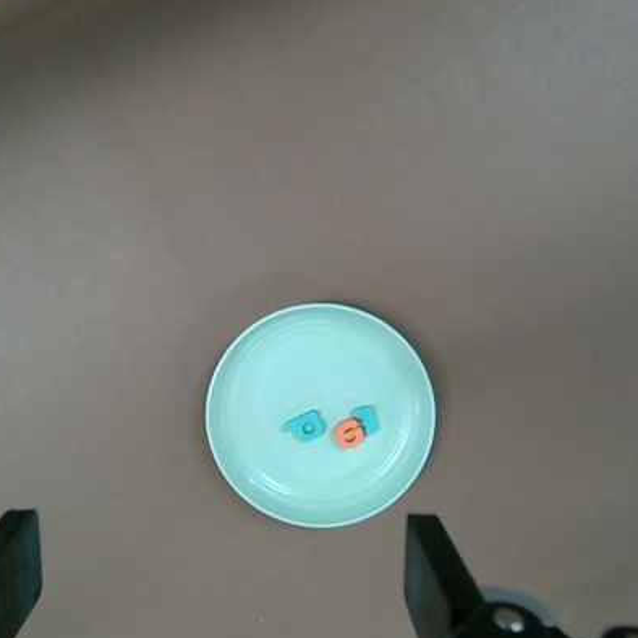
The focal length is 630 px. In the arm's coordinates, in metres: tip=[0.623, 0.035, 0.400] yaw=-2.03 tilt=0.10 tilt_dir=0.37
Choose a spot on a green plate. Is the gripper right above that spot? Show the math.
Green plate: pixel (282, 476)
Spot straight below the gripper: (286, 345)
Error right in the picture ≈ -0.004 m
Error up in the picture ≈ -0.120 m
Picture right, in the arm's axes = (cos(yaw), sin(yaw)) = (cos(-2.03), sin(-2.03)) = (-0.443, -0.896)
Picture up, in the arm's axes = (-sin(yaw), cos(yaw)) = (0.896, -0.443)
Move = error right * picture right + error up * picture up = -0.004 * (-0.443, -0.896) + (-0.120) * (0.896, -0.443) = (-0.106, 0.057) m
New position = tip + move = (0.623, 0.035) + (-0.106, 0.057) = (0.517, 0.092) m
Distance to move = sqrt((-0.106)^2 + 0.057^2) = 0.120 m
Lined up (within 0.02 m)? 0.120 >= 0.02, so no
